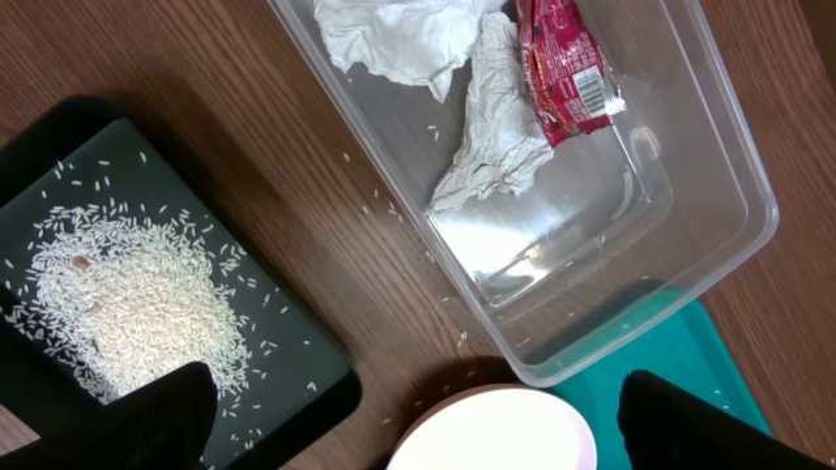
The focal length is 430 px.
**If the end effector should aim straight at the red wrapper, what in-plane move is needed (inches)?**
right 3.8, up 2.0

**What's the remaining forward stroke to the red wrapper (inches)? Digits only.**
9.2

